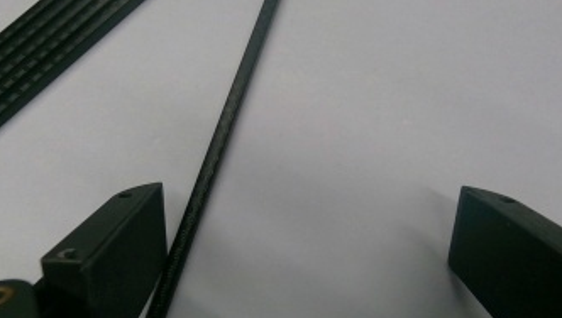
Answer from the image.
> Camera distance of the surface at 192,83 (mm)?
Roughly 130mm.
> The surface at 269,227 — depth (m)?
Roughly 0.114m.
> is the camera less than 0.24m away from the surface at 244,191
Yep.
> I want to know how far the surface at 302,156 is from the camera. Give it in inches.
Roughly 4.8in.
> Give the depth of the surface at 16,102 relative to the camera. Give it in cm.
Roughly 12.0cm.
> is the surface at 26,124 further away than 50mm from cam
Yep.
